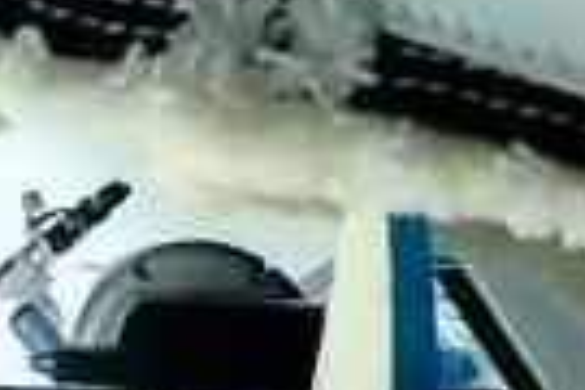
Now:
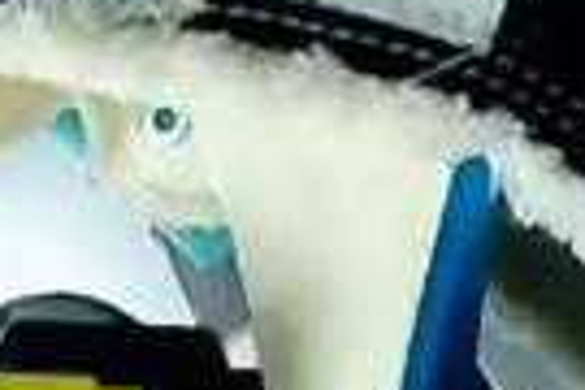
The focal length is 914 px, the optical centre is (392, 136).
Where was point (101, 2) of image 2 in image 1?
[245, 71]
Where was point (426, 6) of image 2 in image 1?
out of view
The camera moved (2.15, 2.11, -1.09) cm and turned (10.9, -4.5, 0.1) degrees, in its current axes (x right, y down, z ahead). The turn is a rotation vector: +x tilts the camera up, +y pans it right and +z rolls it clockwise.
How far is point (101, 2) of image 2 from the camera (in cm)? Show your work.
In image 1: (245, 71)
Lens distortion: too large to triangulate
Depth by eye: about 8.3 cm
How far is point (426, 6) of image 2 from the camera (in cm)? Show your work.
In image 1: out of view, so can't triangulate
Depth by eye: about 8.2 cm
